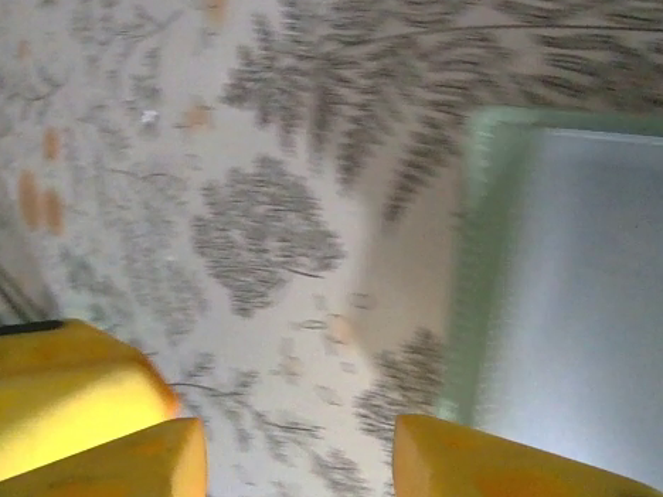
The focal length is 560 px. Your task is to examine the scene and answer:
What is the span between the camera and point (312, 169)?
166 millimetres

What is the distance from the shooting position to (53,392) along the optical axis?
98 millimetres

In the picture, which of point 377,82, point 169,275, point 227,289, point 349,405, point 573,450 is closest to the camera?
point 573,450

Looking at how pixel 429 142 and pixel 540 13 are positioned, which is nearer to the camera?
pixel 540 13

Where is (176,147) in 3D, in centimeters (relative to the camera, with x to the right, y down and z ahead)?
(-6.1, -4.0, 21.4)

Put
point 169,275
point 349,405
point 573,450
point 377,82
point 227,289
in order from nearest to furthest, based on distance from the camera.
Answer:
point 573,450 < point 377,82 < point 349,405 < point 227,289 < point 169,275

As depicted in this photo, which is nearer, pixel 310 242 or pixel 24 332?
pixel 24 332

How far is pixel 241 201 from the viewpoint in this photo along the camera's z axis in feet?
0.626

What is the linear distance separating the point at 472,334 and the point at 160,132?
150 mm

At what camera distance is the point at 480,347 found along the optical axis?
13.6cm

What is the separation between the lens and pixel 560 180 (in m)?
0.118

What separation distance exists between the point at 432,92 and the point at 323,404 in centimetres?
9.9

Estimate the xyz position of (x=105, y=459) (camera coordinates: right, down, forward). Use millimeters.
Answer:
(-31, 29, 74)

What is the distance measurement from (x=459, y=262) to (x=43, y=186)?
0.273m

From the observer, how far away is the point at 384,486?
16.2 cm

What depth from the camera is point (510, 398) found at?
0.132 meters

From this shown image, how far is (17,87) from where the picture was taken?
0.327m

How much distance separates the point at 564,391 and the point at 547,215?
0.125 feet

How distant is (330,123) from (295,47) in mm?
27

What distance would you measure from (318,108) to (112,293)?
6.44 inches

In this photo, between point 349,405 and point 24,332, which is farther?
point 349,405

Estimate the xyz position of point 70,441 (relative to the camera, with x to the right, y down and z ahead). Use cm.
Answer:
(-4.7, 3.4, 9.6)

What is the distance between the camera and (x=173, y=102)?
21.2 centimetres
